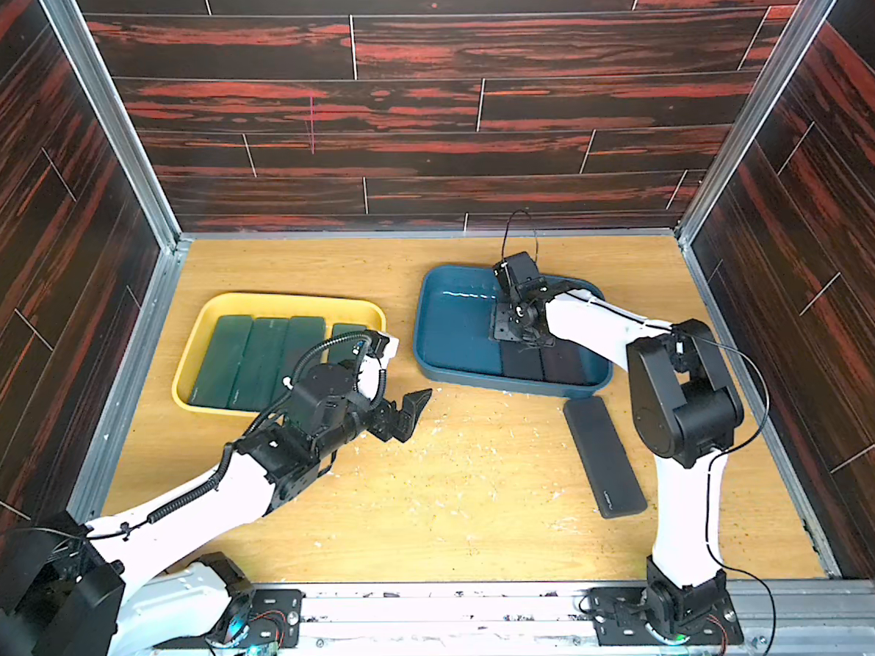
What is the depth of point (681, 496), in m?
0.587
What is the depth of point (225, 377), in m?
0.964
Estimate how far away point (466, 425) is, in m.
0.938
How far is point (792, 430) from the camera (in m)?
0.934
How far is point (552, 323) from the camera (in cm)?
74.7
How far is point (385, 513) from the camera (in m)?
0.851
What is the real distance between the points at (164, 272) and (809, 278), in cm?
125.5
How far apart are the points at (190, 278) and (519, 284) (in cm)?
72.1
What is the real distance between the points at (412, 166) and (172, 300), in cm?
57.0
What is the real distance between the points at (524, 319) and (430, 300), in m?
0.352
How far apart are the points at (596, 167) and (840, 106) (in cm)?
39.8
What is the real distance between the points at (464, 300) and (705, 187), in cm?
56.2
